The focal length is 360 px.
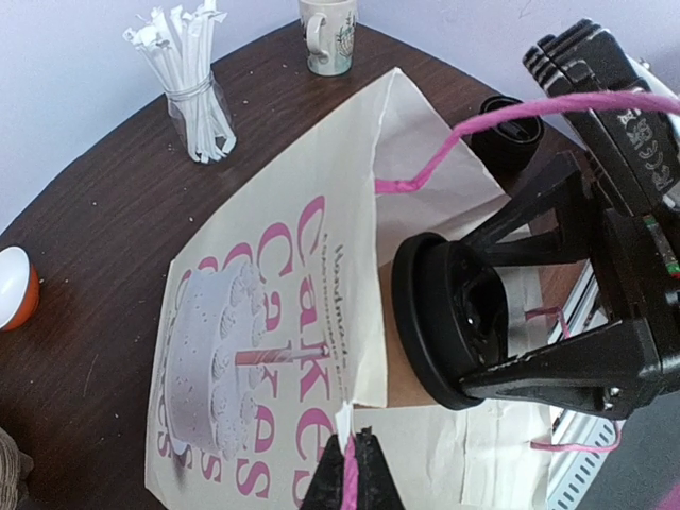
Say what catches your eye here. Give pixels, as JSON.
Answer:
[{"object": "white paper bag", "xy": [265, 307]}]

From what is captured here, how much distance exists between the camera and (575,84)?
0.064 m

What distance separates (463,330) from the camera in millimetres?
136

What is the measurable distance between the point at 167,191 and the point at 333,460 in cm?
45.7

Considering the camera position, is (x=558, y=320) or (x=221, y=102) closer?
(x=558, y=320)

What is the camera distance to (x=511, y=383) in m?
0.121

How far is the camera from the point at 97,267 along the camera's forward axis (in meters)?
0.384

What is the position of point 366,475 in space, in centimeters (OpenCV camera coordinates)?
(0.3, 4.6, 6.9)

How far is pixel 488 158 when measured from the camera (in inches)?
17.16

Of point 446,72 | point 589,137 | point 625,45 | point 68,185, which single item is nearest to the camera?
point 589,137

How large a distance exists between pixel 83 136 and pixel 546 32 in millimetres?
793

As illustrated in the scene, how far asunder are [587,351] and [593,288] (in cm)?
36.2

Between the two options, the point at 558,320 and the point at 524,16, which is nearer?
the point at 558,320

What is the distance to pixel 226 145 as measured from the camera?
1.485ft

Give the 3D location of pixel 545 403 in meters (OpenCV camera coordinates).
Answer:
(0.085, 0.060, 0.132)

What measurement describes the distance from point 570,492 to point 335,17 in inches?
26.46

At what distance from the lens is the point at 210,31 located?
1.003 ft

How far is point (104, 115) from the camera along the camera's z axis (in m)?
0.473
